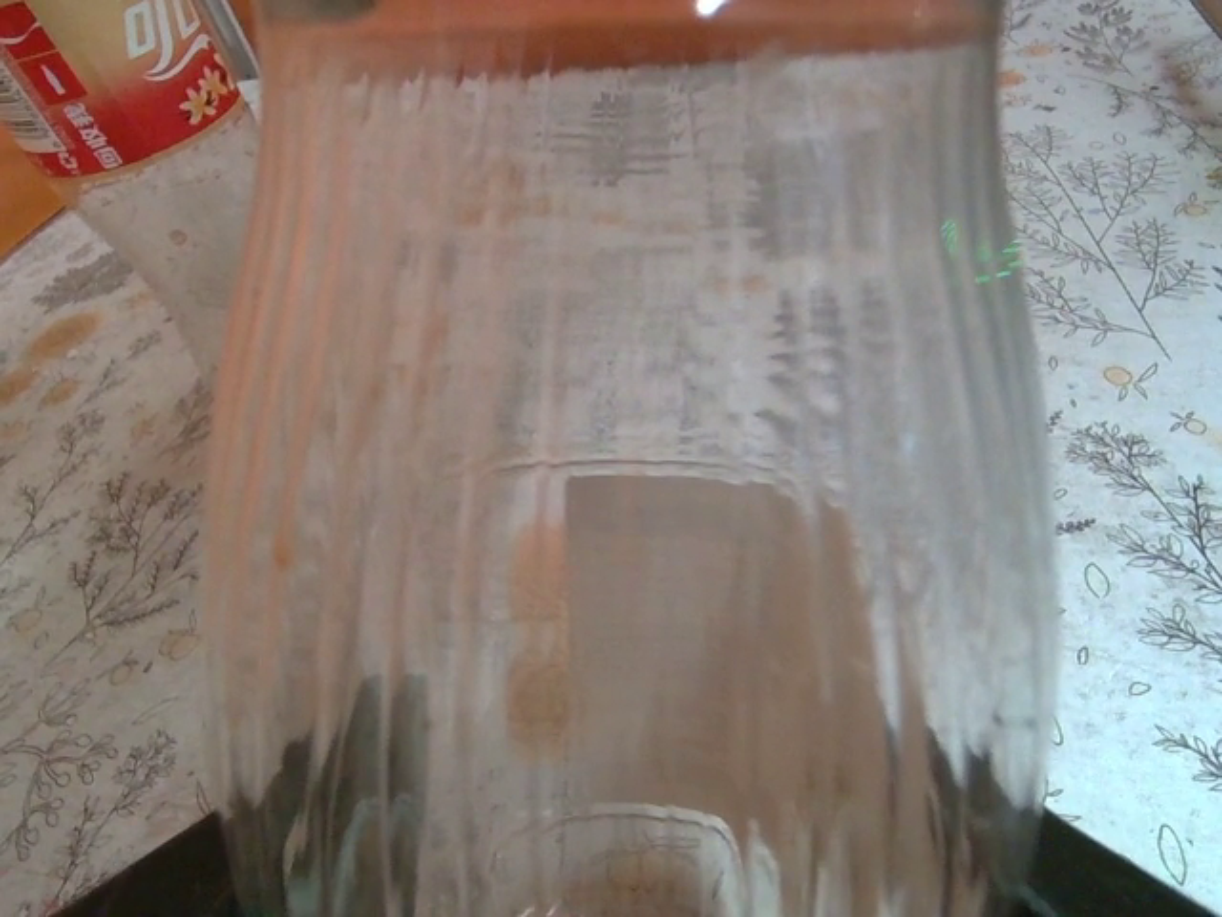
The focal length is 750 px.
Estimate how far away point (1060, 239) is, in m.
0.293
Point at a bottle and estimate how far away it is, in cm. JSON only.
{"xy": [121, 100], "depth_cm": 19.6}
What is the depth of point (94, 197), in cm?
21.3
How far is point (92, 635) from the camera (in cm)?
24.9
